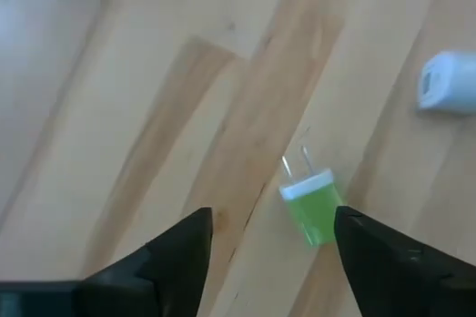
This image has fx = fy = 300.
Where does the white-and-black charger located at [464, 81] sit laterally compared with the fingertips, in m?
Right by 0.104 meters.
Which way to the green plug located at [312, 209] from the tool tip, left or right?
Right.
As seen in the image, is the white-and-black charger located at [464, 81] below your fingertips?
No.
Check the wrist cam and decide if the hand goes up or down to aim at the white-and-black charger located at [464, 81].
Up.
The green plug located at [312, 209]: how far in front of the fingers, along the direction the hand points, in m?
0.043 meters.
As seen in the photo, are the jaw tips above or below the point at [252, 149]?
Below.
